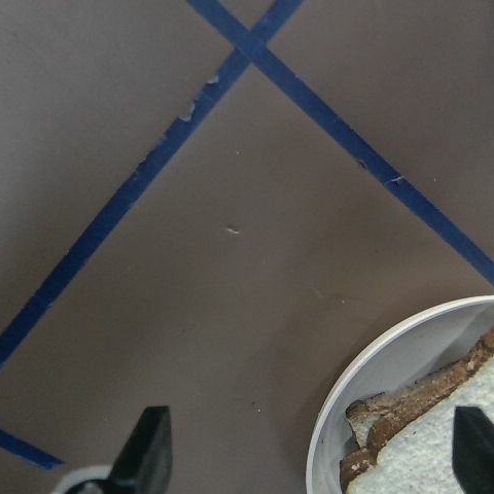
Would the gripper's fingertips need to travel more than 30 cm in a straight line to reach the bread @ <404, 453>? No.
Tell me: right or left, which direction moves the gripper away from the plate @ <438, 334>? Left.
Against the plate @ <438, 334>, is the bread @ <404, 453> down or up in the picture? Down.
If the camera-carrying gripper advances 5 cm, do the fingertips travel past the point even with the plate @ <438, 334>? No.
